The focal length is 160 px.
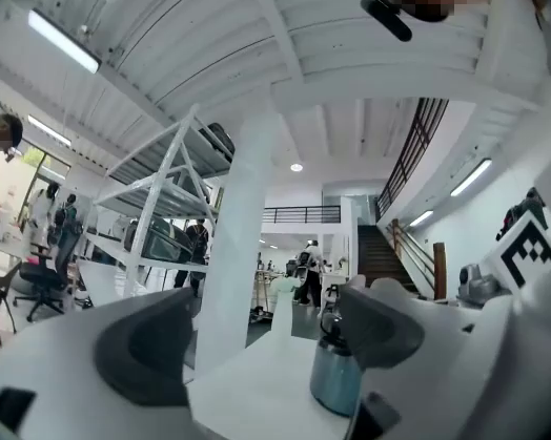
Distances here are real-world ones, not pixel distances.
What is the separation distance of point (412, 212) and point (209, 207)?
17.319 feet

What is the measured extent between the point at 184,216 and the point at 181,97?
1591 mm

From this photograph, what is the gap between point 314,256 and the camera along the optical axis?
3.500m

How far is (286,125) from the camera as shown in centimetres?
543.9

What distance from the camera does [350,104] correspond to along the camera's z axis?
4338 mm

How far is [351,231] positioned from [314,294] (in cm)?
171.4

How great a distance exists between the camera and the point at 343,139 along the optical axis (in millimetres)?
5875

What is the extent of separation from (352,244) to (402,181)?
2.804m

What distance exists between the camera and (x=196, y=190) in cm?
97.6

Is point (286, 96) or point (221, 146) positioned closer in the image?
point (221, 146)

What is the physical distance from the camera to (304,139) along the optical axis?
6.057 m

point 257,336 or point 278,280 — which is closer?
point 278,280

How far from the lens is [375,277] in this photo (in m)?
3.271

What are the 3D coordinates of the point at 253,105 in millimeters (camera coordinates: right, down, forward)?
(-206, -1122, 1332)

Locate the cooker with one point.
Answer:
(333, 380)

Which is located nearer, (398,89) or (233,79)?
(398,89)

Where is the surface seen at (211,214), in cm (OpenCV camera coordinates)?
(-41.7, -3.2, 99.8)

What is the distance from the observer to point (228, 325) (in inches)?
30.90
